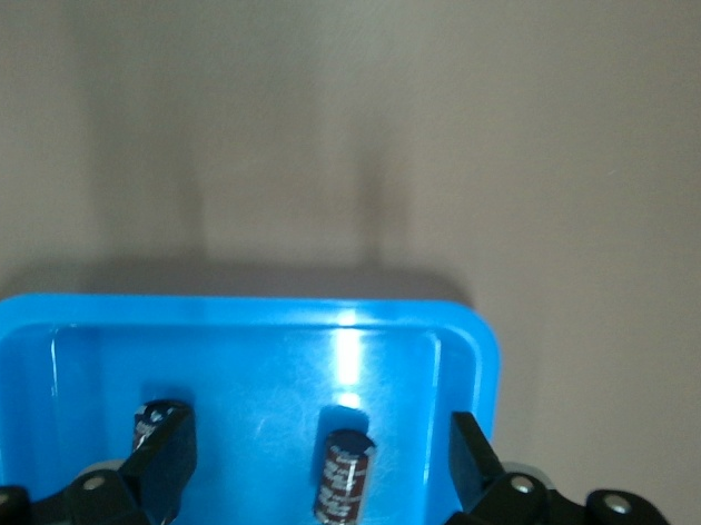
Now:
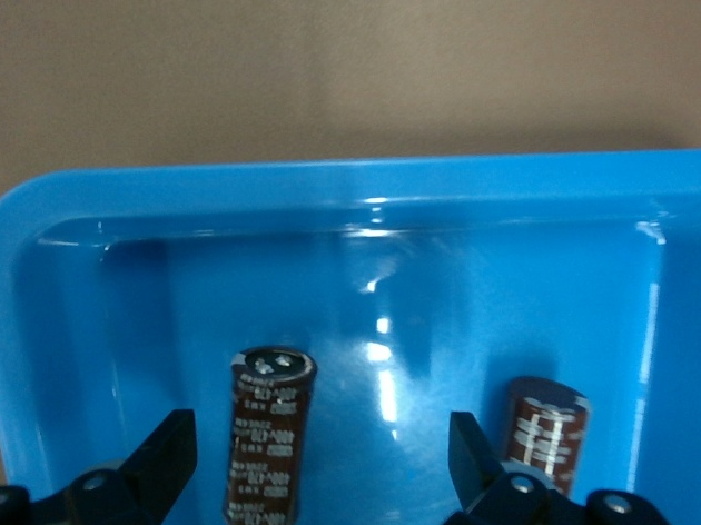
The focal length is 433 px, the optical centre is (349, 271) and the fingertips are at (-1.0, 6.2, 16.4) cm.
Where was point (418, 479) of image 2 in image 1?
[270, 496]
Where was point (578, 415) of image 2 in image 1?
[361, 459]
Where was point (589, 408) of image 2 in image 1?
[370, 455]
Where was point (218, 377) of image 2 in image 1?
[126, 421]
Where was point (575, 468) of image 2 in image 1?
[362, 494]
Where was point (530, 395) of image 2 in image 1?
[337, 444]
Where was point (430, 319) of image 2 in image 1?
[278, 389]
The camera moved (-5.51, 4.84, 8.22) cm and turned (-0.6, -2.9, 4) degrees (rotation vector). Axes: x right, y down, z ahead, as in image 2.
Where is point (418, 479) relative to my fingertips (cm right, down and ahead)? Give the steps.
Same point in image 1: (270, 496)
Lens distortion: small
Without the rotation = (270, 496) rotated by (0.6, 2.9, -4) degrees = (308, 493)
Disparity in x = 308 - 418 = -110 px
Pixels from centre = 308 - 349 = -41 px
Depth = (focal length * move right - pixels from centre * move ahead) / disparity = (433 * (-5.51) - (-41) * 8.22) / (-110) = (-2385.83 - (-337.02)) / (-110) = -2048.81 / (-110) = 18.6 cm
Right of the camera = (x - centre x) * depth / focal length = (418 - 349) * 18.6 / 433 = 3.0 cm
Down from the camera = (y - centre y) * depth / focal length = (479 - 271) * 18.6 / 433 = 8.9 cm
Offset = (right, down, depth) - fingertips = (3.0, 8.9, 18.6) - (-1.0, 6.2, 16.4) = (4.0, 2.7, 2.2) cm
If I closed now, would that point be between the fingertips? no
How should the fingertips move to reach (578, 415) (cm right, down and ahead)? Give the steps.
Same point in image 1: (361, 459)
Lens distortion: small
Without the rotation = (361, 459) rotated by (0.6, 2.9, -4) degrees = (396, 452)
Disparity in x = 396 - 578 = -182 px
Pixels from centre = 396 - 349 = 47 px
Depth = (focal length * move right - pixels from centre * move ahead) / disparity = (433 * (-5.51) - 47 * 8.22) / (-182) = (-2385.83 - 386.34) / (-182) = -2772.17 / (-182) = 15.2 cm
Right of the camera = (x - centre x) * depth / focal length = (578 - 349) * 15.2 / 433 = 8.0 cm
Down from the camera = (y - centre y) * depth / focal length = (415 - 271) * 15.2 / 433 = 5.1 cm
Offset = (right, down, depth) - fingertips = (8.0, 5.1, 15.2) - (-1.0, 6.2, 16.4) = (9.0, -1.1, -1.2) cm
If I closed now, would that point be between the fingertips? no
